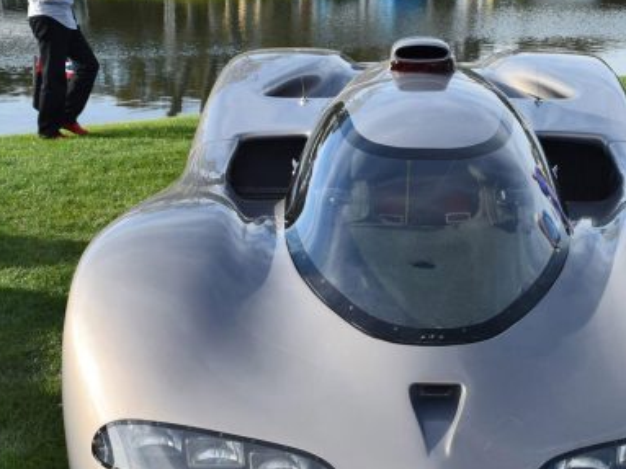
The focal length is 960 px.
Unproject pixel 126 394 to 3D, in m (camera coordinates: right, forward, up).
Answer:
(-0.50, 2.70, -0.44)

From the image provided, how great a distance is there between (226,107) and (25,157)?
2.61 m

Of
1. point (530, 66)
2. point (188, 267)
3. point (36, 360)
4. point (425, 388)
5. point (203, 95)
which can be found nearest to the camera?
point (425, 388)

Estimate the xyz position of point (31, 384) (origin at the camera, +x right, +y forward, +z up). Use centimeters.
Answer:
(-108, 390, -59)

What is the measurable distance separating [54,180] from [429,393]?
14.4ft

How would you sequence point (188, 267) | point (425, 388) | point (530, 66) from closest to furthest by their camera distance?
point (425, 388), point (188, 267), point (530, 66)

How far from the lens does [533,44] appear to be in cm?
1558

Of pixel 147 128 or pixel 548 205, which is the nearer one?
pixel 548 205

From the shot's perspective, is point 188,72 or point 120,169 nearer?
point 120,169

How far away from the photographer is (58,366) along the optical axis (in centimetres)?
405

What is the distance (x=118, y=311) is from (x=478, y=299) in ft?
3.53

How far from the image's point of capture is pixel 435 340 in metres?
2.75

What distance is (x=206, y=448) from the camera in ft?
8.37

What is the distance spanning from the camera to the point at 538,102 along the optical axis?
4.85 m

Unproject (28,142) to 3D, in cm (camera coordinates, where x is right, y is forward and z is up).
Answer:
(-208, 754, 67)

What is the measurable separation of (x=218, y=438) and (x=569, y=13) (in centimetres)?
1902

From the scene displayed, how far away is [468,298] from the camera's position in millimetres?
2902

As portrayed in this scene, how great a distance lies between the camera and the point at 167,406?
104 inches

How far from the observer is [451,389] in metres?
2.61

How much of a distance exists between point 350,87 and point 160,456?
213cm

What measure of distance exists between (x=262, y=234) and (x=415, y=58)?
51.0 inches

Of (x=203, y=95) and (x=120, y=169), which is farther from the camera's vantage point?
(x=203, y=95)

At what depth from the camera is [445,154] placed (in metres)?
3.37
